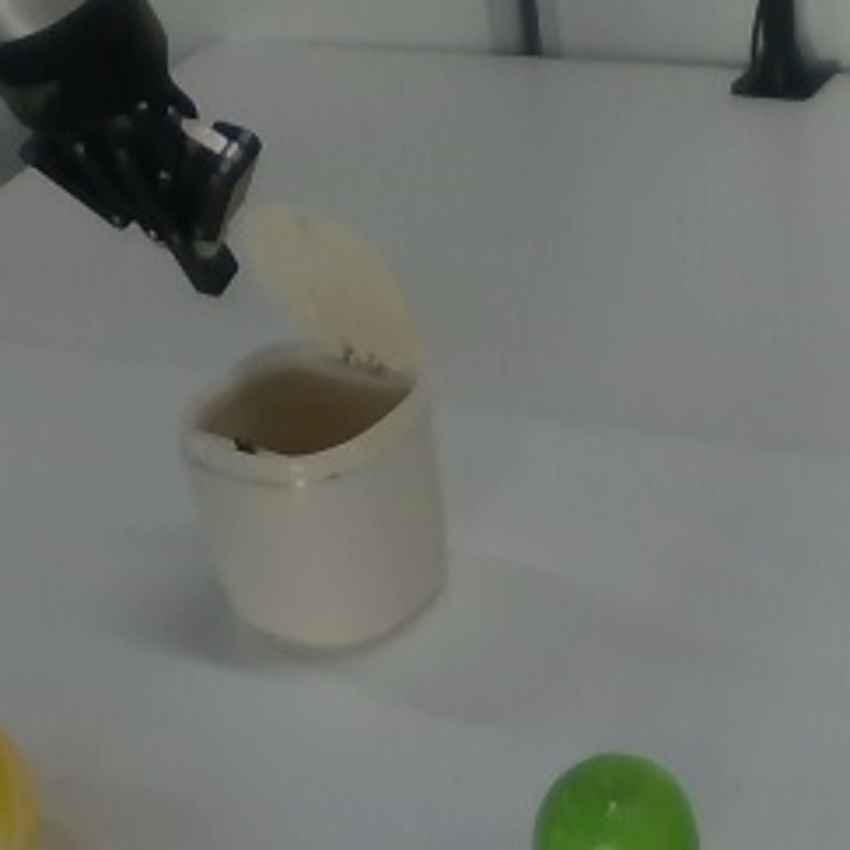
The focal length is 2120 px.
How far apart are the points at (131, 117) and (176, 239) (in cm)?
8.6
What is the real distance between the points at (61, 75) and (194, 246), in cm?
13.0
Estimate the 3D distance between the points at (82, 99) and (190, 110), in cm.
5.2
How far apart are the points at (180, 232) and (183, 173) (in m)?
0.03
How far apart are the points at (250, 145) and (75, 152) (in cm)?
8.1
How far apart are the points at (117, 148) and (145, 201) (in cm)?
3.6
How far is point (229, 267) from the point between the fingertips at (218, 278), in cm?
1.8
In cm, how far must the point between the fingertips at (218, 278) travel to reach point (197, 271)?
2.0
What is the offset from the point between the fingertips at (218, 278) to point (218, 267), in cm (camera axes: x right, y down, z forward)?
0.3, -0.2, -2.2
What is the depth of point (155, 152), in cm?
92.3
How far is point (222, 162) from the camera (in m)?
0.91
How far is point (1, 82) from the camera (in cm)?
88.5
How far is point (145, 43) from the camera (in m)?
0.89
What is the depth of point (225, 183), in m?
0.92
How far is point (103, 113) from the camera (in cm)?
88.9
